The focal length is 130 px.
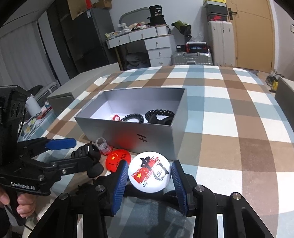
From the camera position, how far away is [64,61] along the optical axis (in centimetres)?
217.6

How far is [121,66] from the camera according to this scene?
6.686 ft

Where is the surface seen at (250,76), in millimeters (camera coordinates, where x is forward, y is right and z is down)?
(337, 378, -170)

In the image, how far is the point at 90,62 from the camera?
79.05 inches

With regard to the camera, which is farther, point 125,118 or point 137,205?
point 125,118

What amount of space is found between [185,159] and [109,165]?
0.112m

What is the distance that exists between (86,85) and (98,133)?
42.8cm

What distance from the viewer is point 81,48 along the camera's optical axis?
1834mm

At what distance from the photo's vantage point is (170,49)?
4.882ft

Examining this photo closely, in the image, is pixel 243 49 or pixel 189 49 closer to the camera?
pixel 189 49

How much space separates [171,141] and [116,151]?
0.099 m

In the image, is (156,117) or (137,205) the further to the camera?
(156,117)

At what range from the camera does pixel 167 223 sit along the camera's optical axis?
0.335 feet

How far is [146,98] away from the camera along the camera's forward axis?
0.786 feet

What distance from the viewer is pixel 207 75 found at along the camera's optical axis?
37.9 centimetres

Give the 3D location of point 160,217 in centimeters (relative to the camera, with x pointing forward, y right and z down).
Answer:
(10.9, 1.5, 10.9)

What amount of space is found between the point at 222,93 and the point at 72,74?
2.941 metres
